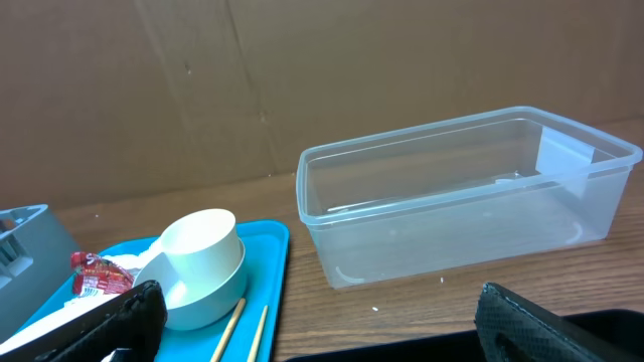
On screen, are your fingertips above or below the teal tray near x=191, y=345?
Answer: In the image, the fingertips are above the teal tray near x=191, y=345.
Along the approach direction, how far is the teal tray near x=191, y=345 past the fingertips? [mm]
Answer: Approx. 146 mm.
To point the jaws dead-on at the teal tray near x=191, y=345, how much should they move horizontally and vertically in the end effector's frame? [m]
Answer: You'd move 0.124 m to the left and 0.205 m down.
